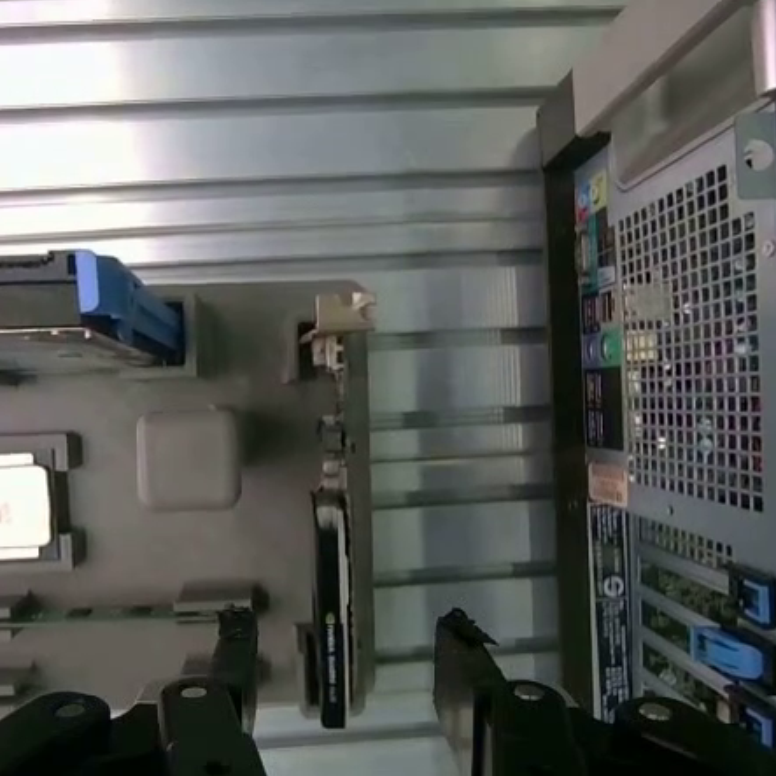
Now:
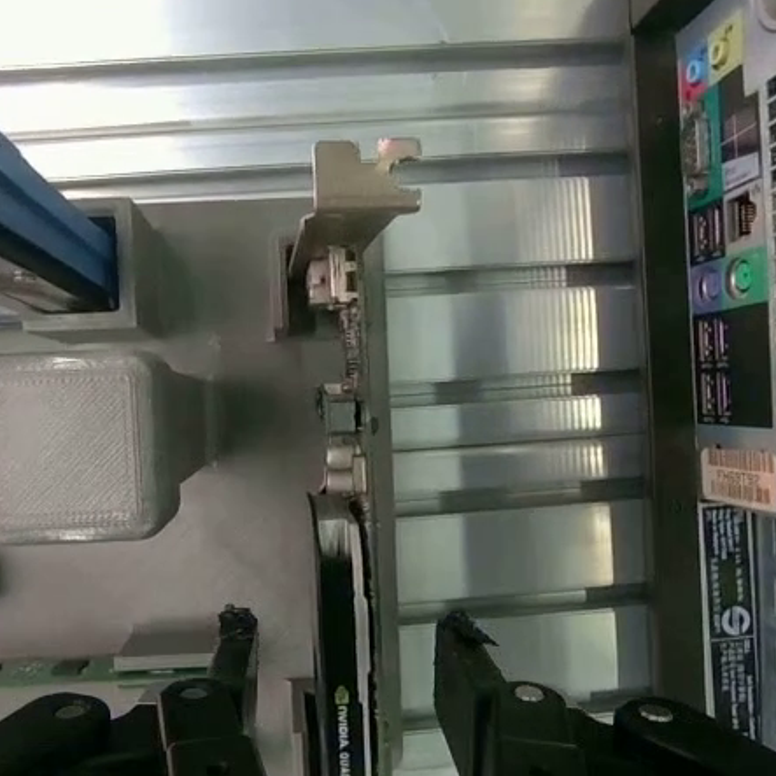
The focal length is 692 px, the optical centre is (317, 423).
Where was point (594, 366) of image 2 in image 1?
[518, 403]
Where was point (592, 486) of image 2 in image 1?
[516, 489]
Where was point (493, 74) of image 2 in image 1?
[447, 192]
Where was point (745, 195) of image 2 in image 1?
[609, 292]
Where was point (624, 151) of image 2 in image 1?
[541, 249]
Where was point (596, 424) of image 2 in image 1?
[519, 444]
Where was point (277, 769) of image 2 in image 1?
[286, 688]
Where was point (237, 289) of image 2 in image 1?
[261, 345]
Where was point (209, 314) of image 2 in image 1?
[241, 362]
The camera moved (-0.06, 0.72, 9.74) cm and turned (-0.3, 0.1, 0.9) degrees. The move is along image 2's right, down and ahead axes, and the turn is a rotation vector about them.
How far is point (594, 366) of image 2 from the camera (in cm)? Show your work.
Match in image 1: (518, 403)
Lens distortion: small
Corrected for the turn = (518, 403) rotated by (0.3, -0.1, -0.9) degrees = (516, 396)
Parallax in x = 516 - 594 = -78 px
Pixels from centre = 516 - 317 = 199 px
Depth = (focal length * move right - pixels from centre * move ahead) / parallax = (692 * (-0.06) - 199 * 9.74) / (-78) = (-41.52 - 1938.26) / (-78) = -1979.78 / (-78) = 25.4 cm
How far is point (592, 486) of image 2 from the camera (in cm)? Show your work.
Match in image 1: (516, 489)
Lens distortion: small
Corrected for the turn = (516, 489) rotated by (0.3, -0.1, -0.9) degrees = (516, 482)
Parallax in x = 516 - 592 = -76 px
Pixels from centre = 516 - 317 = 199 px
Depth = (focal length * move right - pixels from centre * move ahead) / parallax = (692 * (-0.06) - 199 * 9.74) / (-76) = (-41.52 - 1938.26) / (-76) = -1979.78 / (-76) = 26.0 cm
